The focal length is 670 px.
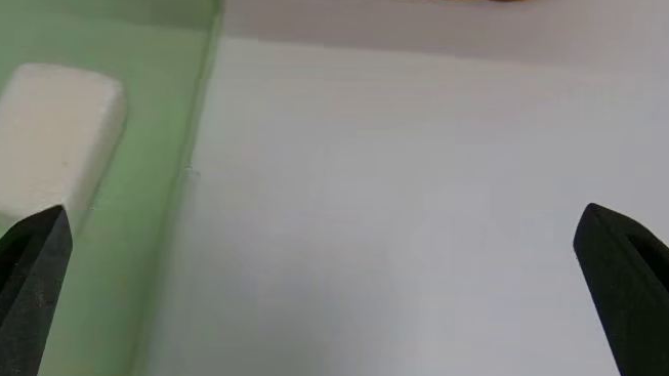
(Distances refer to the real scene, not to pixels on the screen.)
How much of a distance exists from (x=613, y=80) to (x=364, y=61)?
0.431ft

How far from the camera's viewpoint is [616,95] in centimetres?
37.1

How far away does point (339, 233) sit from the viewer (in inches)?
13.02

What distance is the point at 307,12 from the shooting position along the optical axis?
1.285ft

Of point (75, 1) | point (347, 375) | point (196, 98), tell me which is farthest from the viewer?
point (75, 1)

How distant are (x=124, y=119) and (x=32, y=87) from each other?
0.05 metres

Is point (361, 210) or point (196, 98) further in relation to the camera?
point (196, 98)

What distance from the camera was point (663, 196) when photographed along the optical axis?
345mm

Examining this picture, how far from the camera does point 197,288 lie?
12.41 inches

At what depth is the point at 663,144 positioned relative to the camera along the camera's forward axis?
35.8cm

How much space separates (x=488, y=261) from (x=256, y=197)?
4.63 inches

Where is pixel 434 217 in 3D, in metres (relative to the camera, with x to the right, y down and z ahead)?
(0.049, 0.015, 0.336)

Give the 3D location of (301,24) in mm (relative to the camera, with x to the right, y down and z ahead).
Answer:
(-20, -92, 388)

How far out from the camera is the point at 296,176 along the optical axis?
0.34 m

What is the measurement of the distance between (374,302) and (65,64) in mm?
218

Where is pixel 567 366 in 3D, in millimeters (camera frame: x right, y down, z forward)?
(104, 81, 305)

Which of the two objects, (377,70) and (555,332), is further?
(377,70)

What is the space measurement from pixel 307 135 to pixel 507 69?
11.4 centimetres

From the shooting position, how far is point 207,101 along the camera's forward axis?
36.3cm

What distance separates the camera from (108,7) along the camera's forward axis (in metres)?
0.39

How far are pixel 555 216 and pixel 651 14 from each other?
0.457ft

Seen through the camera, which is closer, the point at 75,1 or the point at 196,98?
the point at 196,98

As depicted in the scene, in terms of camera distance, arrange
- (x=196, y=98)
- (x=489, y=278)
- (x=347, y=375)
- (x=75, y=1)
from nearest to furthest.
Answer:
(x=347, y=375)
(x=489, y=278)
(x=196, y=98)
(x=75, y=1)
